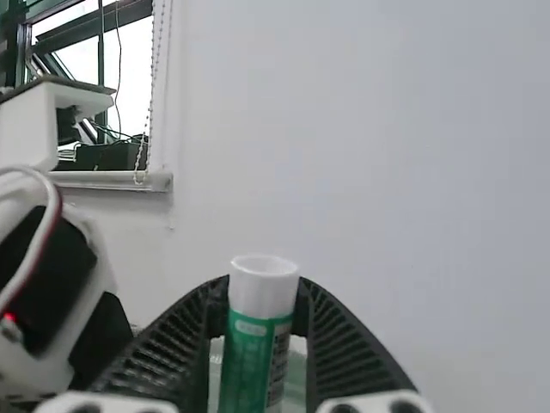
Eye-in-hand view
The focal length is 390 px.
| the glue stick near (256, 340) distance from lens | 4.4 inches |
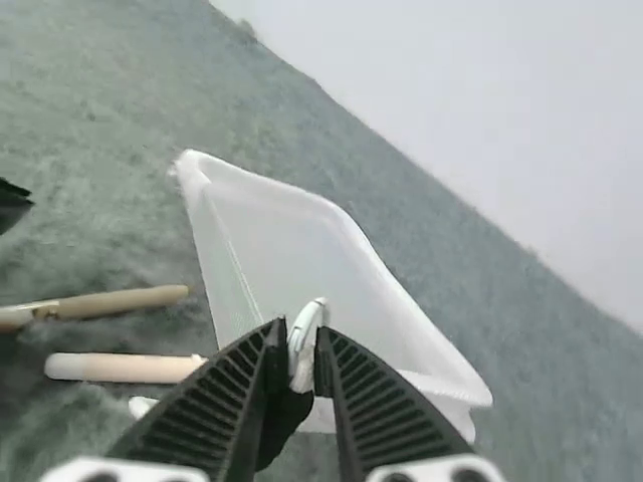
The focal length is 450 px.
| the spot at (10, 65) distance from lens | 12.6 inches |
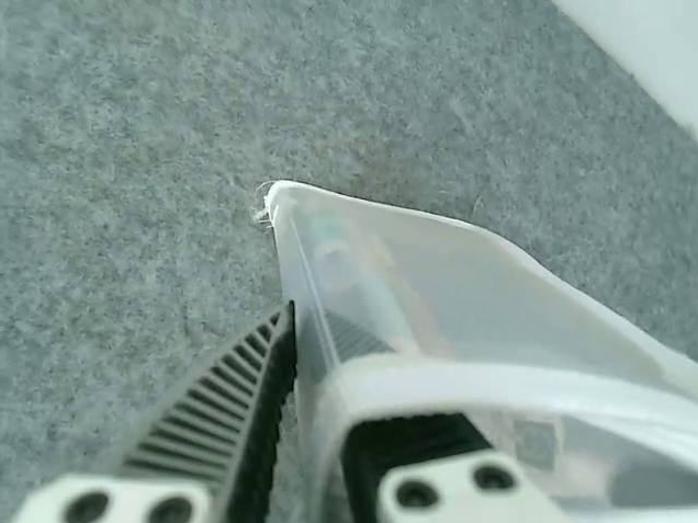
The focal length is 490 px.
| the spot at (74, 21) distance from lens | 9.7 inches |
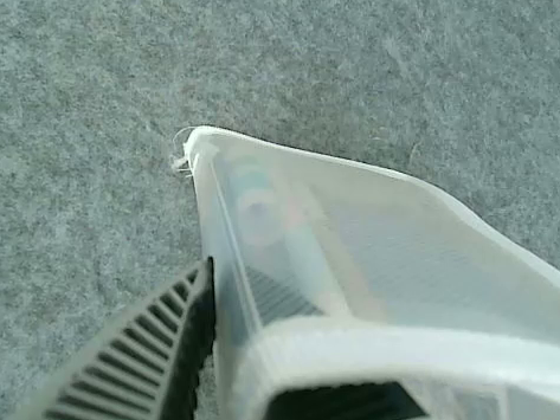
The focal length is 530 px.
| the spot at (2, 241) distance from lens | 9.2 inches |
